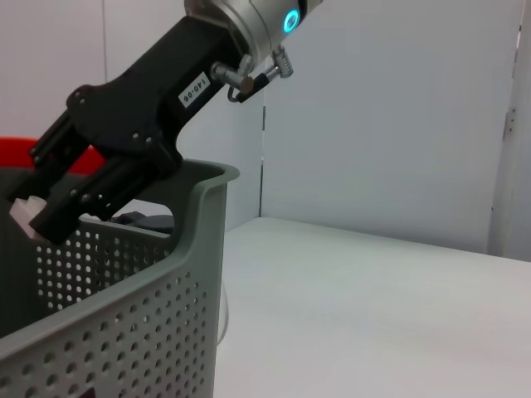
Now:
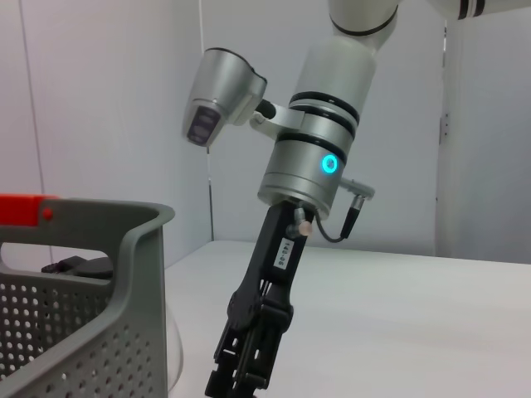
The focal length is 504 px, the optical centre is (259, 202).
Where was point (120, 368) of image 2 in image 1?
[179, 312]
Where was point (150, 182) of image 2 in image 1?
[206, 152]
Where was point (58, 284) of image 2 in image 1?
[121, 233]
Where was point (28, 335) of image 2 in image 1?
[88, 279]
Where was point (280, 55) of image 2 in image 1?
[347, 37]
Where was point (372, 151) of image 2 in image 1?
[431, 141]
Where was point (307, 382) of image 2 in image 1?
[347, 358]
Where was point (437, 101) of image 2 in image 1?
[506, 95]
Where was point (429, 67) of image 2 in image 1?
[501, 59]
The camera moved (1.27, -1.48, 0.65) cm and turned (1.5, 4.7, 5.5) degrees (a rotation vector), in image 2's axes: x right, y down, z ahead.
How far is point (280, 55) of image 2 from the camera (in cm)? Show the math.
Same point in image 1: (347, 37)
Lens distortion: small
Corrected for the turn = (347, 37) rotated by (-1.5, -4.7, -5.5) degrees = (289, 47)
Shift in x = 289 - 280 = 9 px, too small to triangulate
Depth by eye ~ 84.0 cm
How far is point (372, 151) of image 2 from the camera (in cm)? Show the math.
Same point in image 1: (431, 141)
Lens distortion: small
Corrected for the turn = (431, 141) rotated by (-1.5, -4.7, -5.5) degrees = (380, 142)
Shift in y = 142 - 151 = -9 px, too small to triangulate
Depth by eye ~ 82.7 cm
